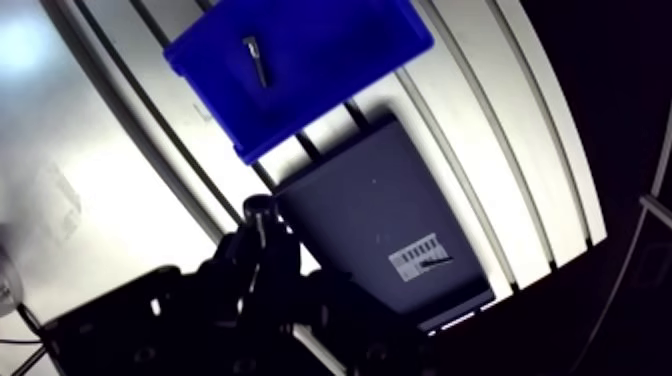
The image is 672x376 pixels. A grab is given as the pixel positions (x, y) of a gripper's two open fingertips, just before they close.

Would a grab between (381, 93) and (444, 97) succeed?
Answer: No

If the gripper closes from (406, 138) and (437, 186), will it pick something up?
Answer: No

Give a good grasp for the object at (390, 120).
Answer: [[380, 147], [440, 148]]

